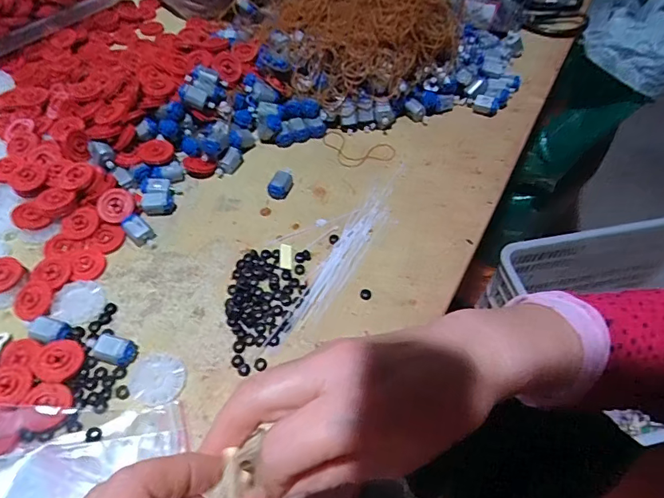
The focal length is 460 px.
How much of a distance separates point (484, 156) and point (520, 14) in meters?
0.332

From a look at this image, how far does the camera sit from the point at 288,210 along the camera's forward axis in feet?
1.466

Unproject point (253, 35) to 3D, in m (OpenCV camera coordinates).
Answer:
(-0.102, -0.277, 0.590)

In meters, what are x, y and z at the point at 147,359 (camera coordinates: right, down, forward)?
(-0.141, 0.085, 0.349)

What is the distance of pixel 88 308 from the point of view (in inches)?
14.60

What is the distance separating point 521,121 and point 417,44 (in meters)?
0.159

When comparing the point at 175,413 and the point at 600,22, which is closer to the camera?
the point at 175,413

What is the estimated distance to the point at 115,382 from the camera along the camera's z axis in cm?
33.9

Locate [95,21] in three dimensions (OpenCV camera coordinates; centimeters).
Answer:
(-31.5, -30.2, 60.5)

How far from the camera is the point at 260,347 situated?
358 millimetres

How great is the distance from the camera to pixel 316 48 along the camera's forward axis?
49.6 centimetres

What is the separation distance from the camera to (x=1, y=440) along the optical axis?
12.02 inches

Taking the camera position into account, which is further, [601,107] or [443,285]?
[601,107]

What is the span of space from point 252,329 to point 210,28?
0.449m

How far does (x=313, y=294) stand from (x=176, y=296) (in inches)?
4.58

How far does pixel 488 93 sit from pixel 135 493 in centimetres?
53.3

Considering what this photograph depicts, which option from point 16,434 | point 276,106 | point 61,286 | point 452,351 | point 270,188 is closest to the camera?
point 452,351

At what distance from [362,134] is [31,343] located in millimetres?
372

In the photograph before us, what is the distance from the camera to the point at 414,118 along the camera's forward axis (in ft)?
1.751

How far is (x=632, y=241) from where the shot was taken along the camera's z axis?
1.045 meters

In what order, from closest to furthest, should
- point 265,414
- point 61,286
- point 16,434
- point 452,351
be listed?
point 265,414
point 452,351
point 16,434
point 61,286

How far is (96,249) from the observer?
0.404m

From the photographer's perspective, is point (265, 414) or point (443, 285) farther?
point (443, 285)
